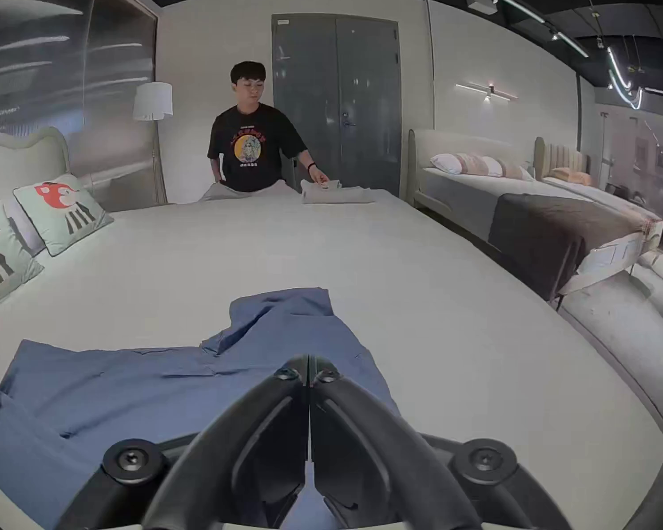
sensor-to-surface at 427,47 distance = 2.12 m
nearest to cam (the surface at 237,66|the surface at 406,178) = the surface at 237,66
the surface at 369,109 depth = 2.44 m
